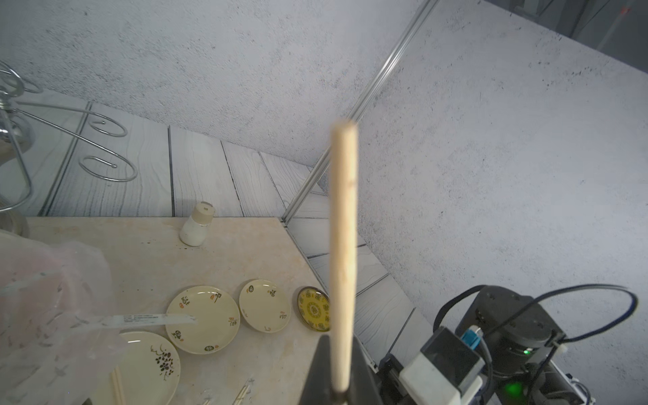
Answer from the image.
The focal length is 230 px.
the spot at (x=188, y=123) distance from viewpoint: 528 mm.
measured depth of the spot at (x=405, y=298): 744 mm.
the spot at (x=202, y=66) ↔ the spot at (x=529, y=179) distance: 797 mm.
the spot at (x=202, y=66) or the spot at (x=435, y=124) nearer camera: The spot at (x=202, y=66).
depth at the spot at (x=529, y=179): 571 mm.
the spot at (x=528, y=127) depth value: 574 mm.
